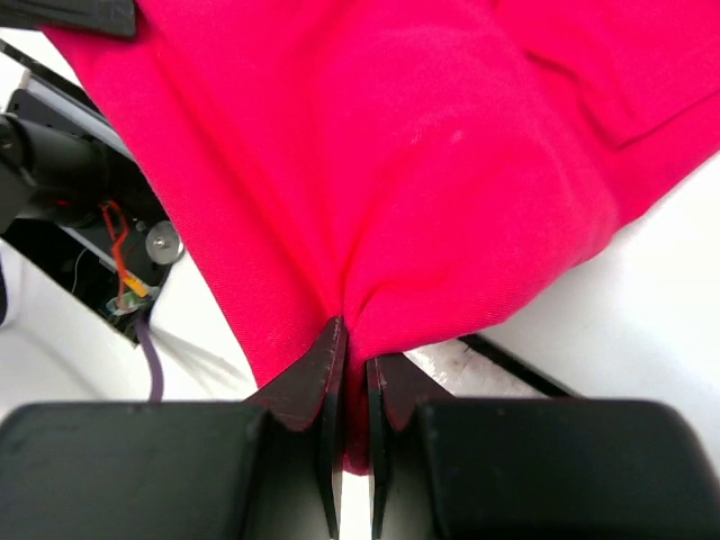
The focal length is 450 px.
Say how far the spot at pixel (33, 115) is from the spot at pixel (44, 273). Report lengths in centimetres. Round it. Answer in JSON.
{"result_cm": 13}
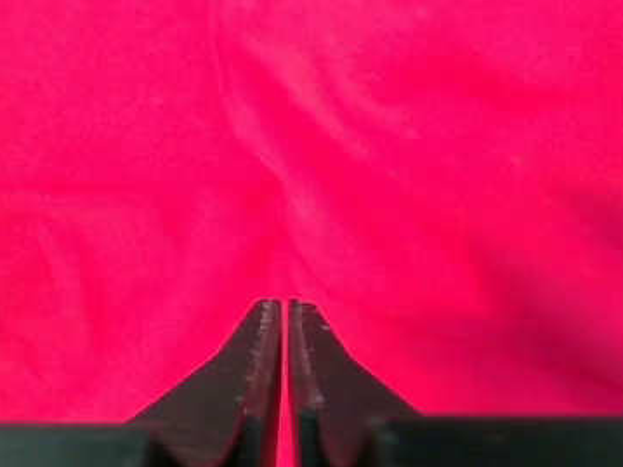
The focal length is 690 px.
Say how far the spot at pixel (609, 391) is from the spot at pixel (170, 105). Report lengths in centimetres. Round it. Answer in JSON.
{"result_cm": 18}
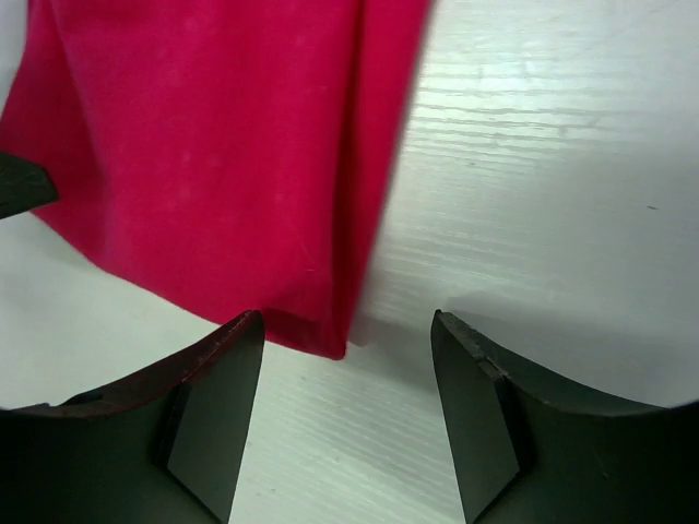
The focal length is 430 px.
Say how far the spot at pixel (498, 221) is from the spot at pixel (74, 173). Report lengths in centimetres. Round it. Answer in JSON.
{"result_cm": 20}
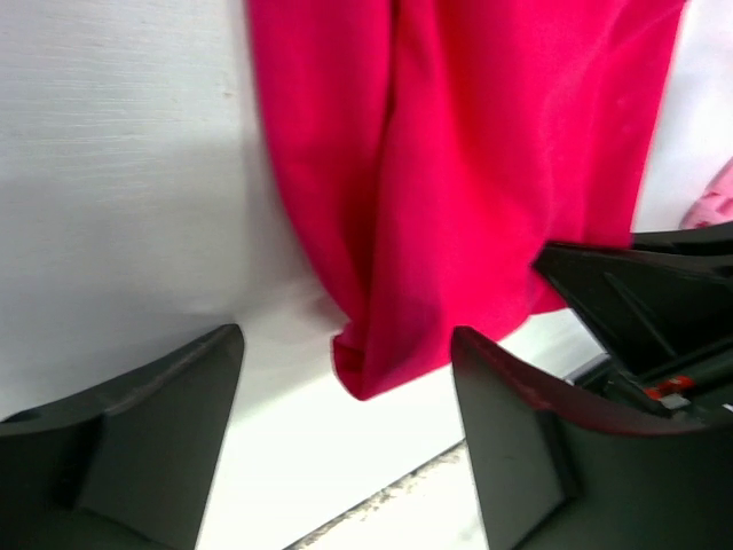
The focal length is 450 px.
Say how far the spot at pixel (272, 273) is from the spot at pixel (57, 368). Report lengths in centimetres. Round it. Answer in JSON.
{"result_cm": 6}
